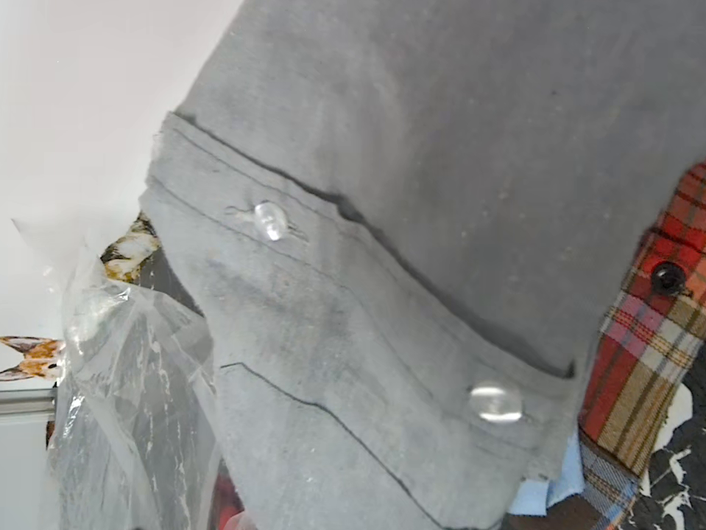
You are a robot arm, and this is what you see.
distance between the surface at <280, 187> and the surface at <16, 474>: 93.3 cm
depth offset the surface at <16, 474> relative to the surface at <643, 313>: 65.3 cm
depth at the surface at <643, 472>: 20.9 cm
